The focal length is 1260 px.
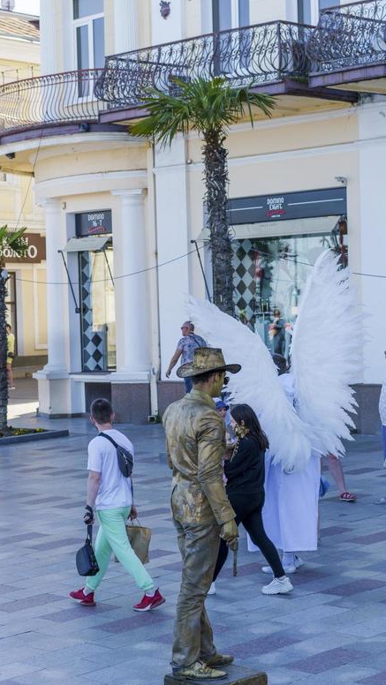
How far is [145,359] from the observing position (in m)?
22.8

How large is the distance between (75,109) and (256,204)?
428 centimetres

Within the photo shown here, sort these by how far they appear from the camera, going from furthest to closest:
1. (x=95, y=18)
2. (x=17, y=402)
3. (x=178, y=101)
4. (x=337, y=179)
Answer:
(x=17, y=402) > (x=95, y=18) > (x=337, y=179) > (x=178, y=101)

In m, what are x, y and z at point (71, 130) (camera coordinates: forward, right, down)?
(22.32, -2.16, -3.77)

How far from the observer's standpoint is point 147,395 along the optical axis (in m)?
22.5

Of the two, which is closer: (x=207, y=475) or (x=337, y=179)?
(x=207, y=475)

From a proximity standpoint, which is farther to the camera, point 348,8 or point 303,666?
point 348,8

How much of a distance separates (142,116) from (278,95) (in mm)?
2774

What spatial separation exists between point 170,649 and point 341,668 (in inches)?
46.1

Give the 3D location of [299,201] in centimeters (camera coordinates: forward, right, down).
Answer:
(2048, 174, -229)

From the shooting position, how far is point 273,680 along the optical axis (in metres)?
7.24

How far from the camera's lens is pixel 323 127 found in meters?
19.9

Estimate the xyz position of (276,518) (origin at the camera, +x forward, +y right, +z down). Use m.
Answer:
(10.05, 0.66, 1.41)

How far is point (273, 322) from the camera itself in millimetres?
21316

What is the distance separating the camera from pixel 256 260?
70.7 feet

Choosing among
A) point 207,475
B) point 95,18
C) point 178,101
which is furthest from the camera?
point 95,18

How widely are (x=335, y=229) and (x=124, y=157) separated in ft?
15.5

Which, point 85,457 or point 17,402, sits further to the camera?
point 17,402

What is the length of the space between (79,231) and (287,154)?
5.32 m

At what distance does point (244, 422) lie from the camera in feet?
30.1

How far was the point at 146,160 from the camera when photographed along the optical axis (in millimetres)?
22709

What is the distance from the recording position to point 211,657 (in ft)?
22.2

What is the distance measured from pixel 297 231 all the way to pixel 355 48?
3.20 m
